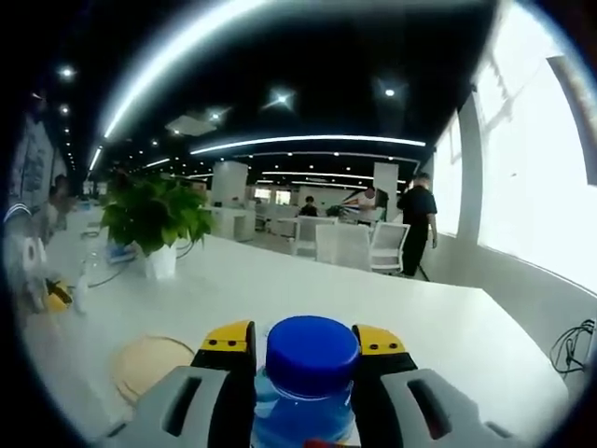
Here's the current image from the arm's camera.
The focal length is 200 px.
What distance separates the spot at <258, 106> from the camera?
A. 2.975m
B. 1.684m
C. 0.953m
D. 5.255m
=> A
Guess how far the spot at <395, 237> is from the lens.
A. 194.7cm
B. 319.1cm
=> A
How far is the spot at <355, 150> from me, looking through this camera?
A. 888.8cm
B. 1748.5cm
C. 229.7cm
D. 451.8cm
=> D
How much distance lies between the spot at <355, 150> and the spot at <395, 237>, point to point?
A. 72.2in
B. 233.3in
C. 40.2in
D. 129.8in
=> D
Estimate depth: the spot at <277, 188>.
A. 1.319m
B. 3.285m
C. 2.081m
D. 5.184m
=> D
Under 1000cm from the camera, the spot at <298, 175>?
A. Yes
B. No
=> A
